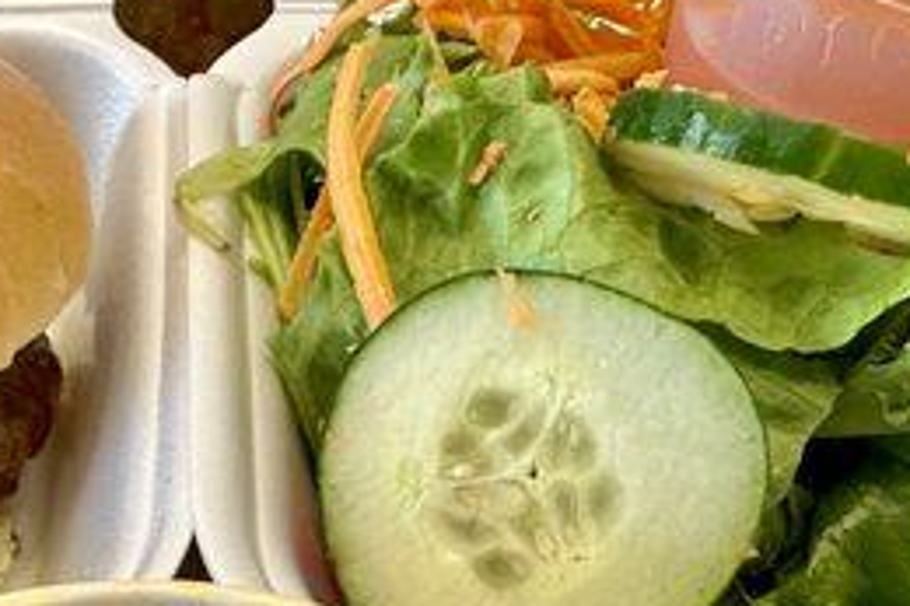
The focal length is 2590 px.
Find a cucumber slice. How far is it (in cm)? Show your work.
Location: (540, 478)
Opposite edges: (320, 471), (764, 481)
Size in the image = sqrt((764 - 320)**2 + (481 - 471)**2) = 444 px
Physical size ~ 5.0 cm
Depth = focal length * physical size / size in the image = 2590 * 5.0 / 444 = 29.2 cm
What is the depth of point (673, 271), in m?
0.31
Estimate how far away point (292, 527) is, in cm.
30.9
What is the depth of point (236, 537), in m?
0.30
